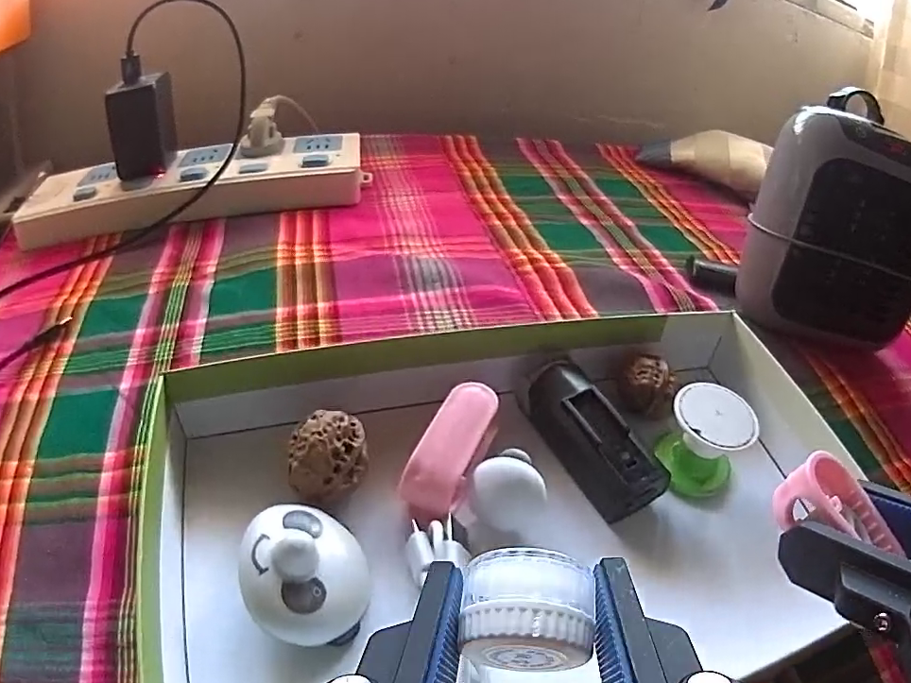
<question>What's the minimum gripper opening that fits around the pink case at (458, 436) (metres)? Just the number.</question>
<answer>0.020</answer>
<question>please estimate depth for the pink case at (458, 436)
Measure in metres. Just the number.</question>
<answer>0.190</answer>
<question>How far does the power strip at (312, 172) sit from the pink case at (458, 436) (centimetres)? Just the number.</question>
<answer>23.5</answer>
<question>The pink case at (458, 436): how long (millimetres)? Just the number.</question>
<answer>52</answer>
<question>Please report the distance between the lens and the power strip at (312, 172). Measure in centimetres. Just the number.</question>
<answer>32.0</answer>
